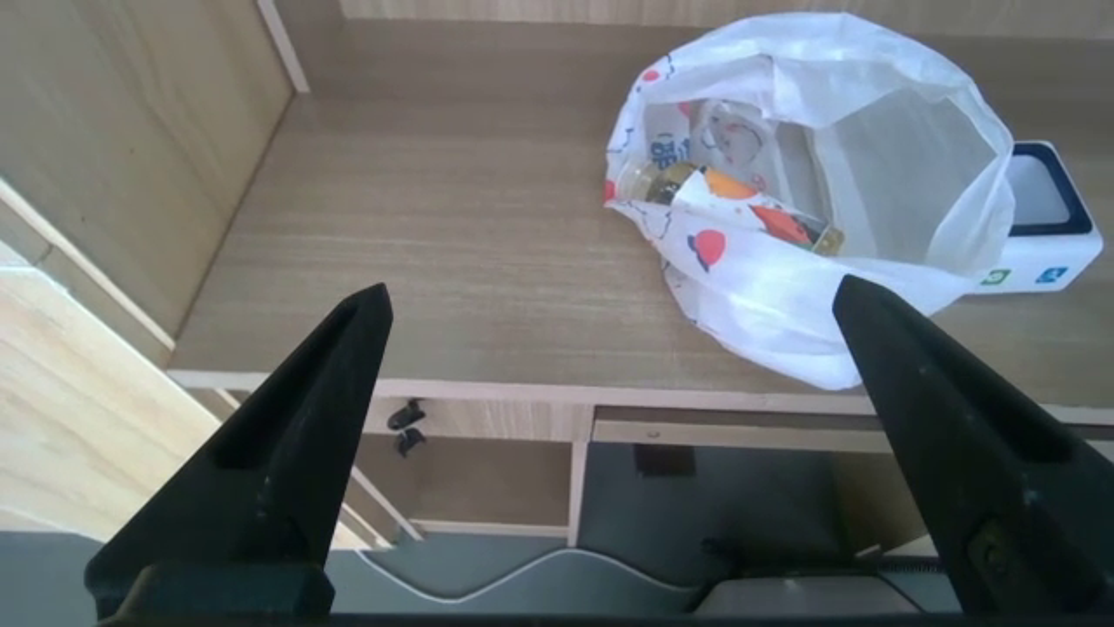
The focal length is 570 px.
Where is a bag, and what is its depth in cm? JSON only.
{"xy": [820, 175], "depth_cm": 50.9}
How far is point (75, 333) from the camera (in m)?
0.38
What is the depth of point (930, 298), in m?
0.37
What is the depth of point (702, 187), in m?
0.44
